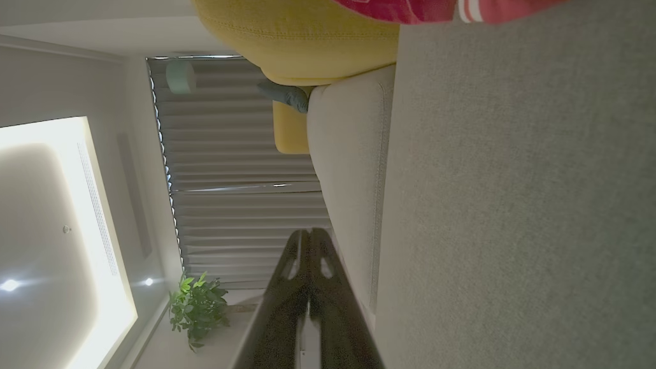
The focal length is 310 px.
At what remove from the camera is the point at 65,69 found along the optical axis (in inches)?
95.81

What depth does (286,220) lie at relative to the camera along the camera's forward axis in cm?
404.8

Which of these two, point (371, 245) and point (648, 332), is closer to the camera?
point (648, 332)

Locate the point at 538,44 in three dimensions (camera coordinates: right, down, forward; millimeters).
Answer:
(99, -66, 159)

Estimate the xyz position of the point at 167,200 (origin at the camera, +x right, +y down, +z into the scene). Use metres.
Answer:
(-1.962, 0.191, 3.715)

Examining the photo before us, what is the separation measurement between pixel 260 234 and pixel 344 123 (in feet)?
11.217

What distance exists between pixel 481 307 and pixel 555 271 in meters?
0.063

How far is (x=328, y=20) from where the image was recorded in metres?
0.495

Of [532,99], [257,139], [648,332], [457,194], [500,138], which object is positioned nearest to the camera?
[648,332]

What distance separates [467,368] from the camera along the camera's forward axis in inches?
8.19

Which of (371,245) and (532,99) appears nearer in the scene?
(532,99)

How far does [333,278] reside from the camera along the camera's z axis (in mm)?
78

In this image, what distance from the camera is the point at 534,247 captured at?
0.518 feet

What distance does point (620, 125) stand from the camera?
0.398 feet

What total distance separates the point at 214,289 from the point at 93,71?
2467mm

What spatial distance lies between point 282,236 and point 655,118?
4.051 meters

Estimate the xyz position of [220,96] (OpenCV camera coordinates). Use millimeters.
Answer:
(-1208, -984, 3550)

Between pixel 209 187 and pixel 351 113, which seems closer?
pixel 351 113

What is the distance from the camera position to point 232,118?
3.633 metres

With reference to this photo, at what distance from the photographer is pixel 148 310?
338.4cm

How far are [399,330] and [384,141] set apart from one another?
363mm

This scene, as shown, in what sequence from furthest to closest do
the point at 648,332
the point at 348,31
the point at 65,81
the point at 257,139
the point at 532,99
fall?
the point at 257,139
the point at 65,81
the point at 348,31
the point at 532,99
the point at 648,332

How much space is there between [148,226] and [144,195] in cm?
39.6
